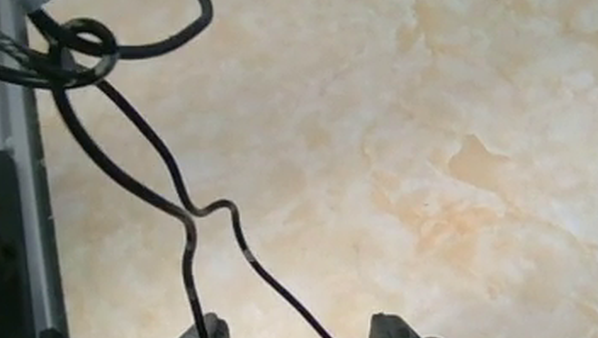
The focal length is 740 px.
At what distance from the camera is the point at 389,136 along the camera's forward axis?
429 mm

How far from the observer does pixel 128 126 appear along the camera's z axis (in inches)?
19.60

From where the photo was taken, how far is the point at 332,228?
15.78 inches

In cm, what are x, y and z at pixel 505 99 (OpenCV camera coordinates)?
(11.9, -3.9, 42.2)

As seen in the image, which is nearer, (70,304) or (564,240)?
(564,240)

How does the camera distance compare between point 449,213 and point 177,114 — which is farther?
point 177,114

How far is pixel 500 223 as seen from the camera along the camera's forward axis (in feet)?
1.224

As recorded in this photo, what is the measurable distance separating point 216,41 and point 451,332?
27.8 cm

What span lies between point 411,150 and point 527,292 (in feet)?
0.363

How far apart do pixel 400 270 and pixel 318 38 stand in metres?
0.192

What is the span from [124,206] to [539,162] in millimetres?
245

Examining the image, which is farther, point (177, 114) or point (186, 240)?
point (177, 114)

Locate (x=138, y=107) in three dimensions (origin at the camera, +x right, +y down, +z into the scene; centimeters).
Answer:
(-10.8, -4.1, 50.6)

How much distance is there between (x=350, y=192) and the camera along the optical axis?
411mm

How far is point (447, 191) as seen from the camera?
394 mm

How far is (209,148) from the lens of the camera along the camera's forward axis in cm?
46.3

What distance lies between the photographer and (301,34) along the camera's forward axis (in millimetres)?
505
